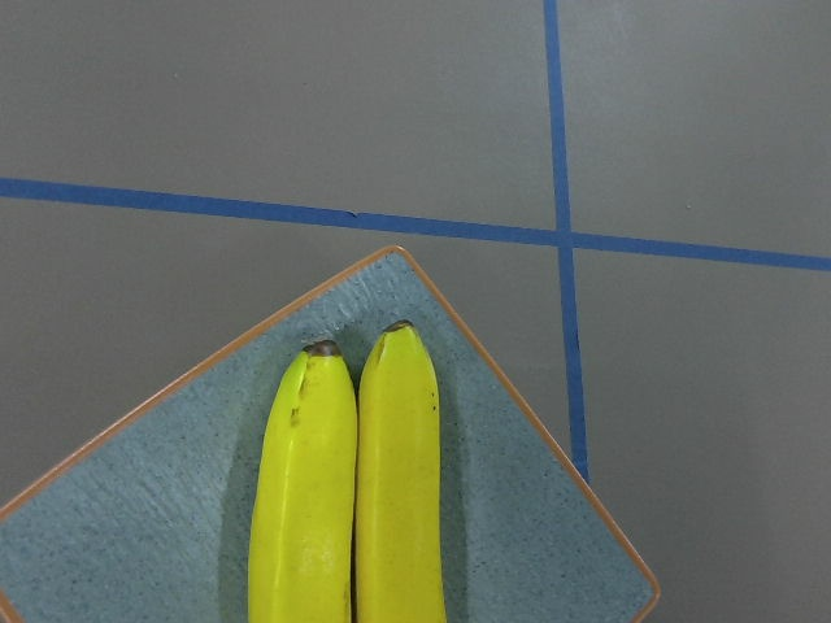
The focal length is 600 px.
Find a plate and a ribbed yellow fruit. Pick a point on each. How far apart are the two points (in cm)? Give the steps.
Plate: pixel (131, 532), depth ≈ 24.1 cm
Ribbed yellow fruit: pixel (304, 506), depth ≈ 23.2 cm
Gap in the image plane ≈ 7.2 cm
Depth gap = 24.1 − 23.2 = 0.9 cm
Straight-line distance = √(gap in the image plane² + depth gap²) = √(7.2² + 0.9²) = 7.3 cm
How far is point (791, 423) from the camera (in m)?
0.402
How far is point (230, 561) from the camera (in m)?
0.249
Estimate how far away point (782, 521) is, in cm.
38.4
